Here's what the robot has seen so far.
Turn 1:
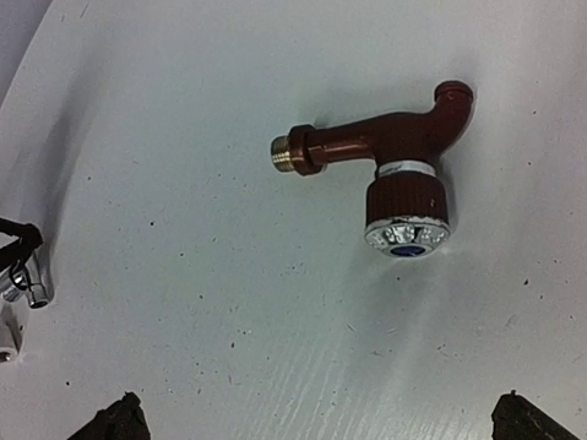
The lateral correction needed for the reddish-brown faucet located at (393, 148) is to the right.
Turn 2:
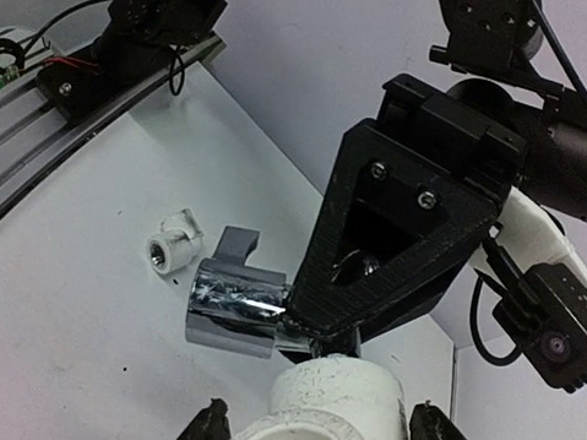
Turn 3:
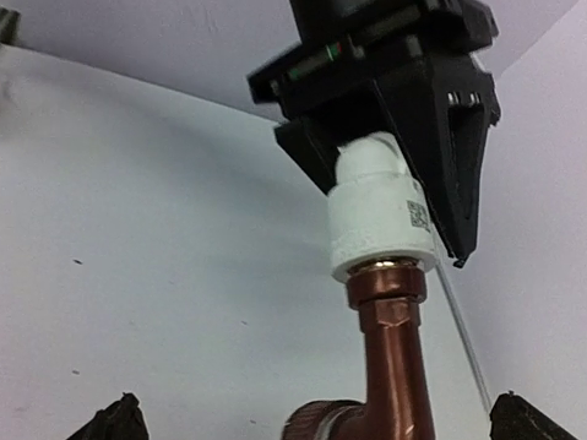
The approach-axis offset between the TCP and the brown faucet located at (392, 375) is 1 inch.
